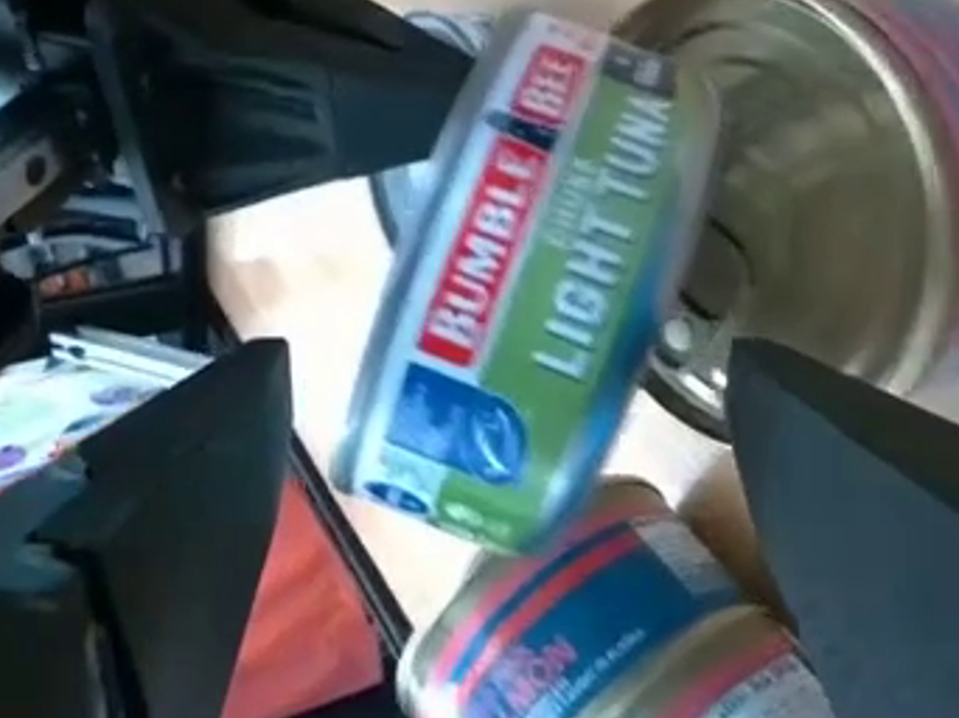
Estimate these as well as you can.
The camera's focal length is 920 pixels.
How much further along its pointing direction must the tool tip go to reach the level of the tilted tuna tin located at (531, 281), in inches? approximately 0.5 inches
